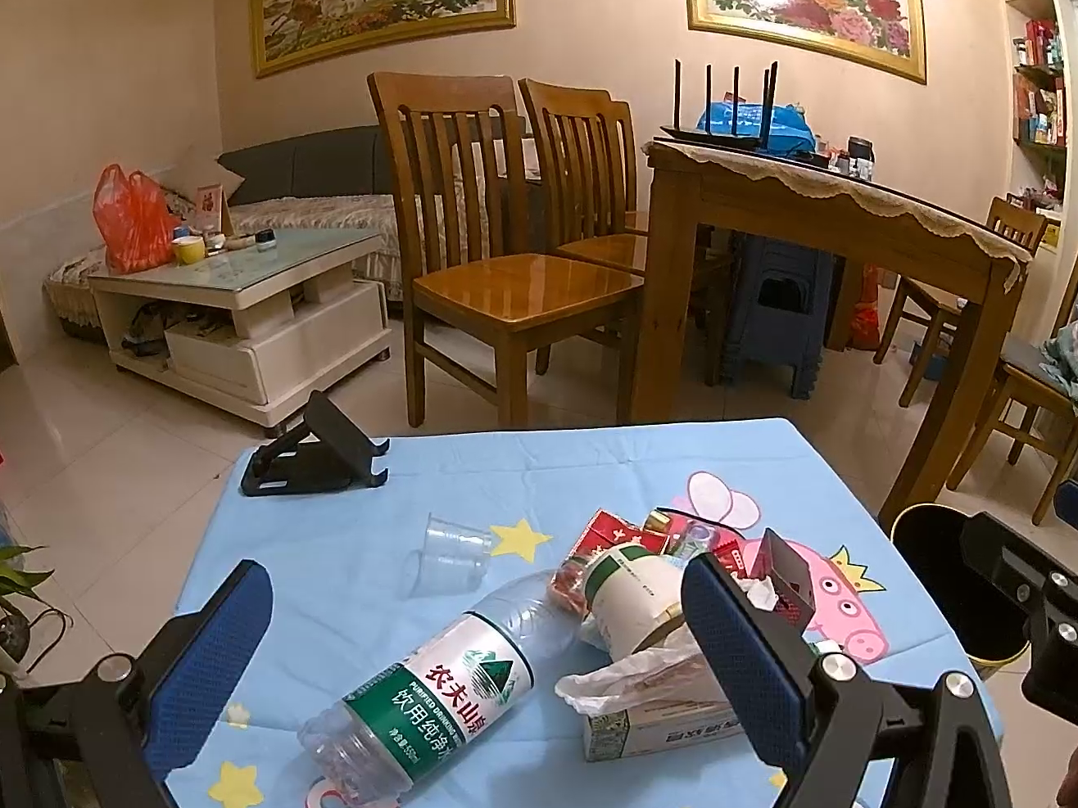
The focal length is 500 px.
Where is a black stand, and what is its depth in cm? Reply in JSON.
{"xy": [290, 465], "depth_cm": 46.7}
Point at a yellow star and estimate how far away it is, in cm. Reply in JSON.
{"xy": [235, 790], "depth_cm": 21.3}
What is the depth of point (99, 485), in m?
1.141
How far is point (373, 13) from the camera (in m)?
2.038
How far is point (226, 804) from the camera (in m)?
0.204
